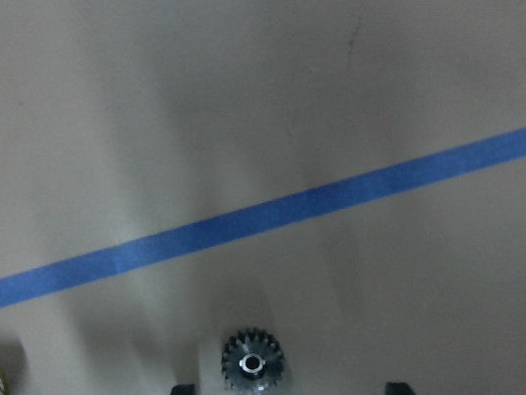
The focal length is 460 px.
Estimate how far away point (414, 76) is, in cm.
17.4
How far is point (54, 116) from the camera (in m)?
0.168
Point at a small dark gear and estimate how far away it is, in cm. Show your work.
Pixel: (252, 357)
Endpoints: (222, 362), (282, 362)
Apparent size = 282 - 222 = 60 px
Actual size ≈ 2.3 cm
Distance = focal length · actual size / apparent size = 460 · 2.3 / 60 = 17.6 cm
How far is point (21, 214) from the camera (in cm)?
17.0
